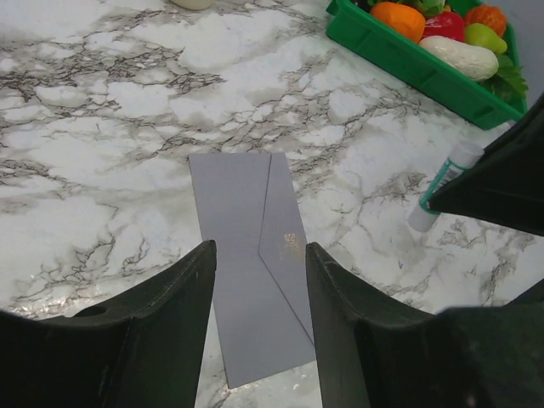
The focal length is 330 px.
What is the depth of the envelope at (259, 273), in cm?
32.4
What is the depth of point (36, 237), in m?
0.256
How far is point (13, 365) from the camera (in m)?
0.039
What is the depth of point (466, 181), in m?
0.234
